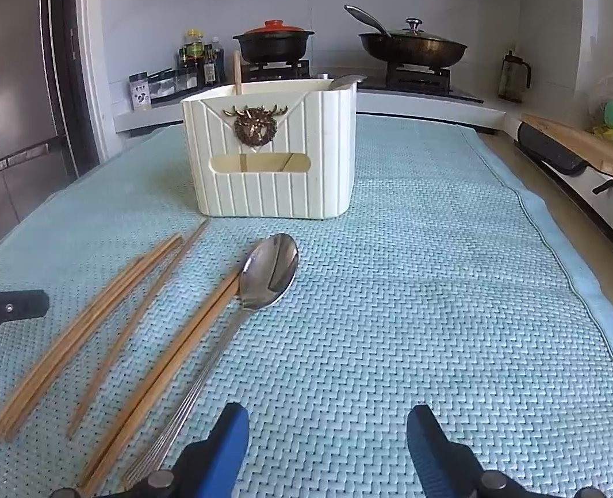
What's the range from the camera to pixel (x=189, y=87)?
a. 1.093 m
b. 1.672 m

a

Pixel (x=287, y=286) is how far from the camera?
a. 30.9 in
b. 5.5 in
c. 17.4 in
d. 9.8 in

d

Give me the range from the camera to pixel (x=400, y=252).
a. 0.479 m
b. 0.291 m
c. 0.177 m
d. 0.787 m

b

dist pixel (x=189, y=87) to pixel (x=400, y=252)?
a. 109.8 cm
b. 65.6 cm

a

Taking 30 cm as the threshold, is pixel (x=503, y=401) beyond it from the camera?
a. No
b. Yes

a

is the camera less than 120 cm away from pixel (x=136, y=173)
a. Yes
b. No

a

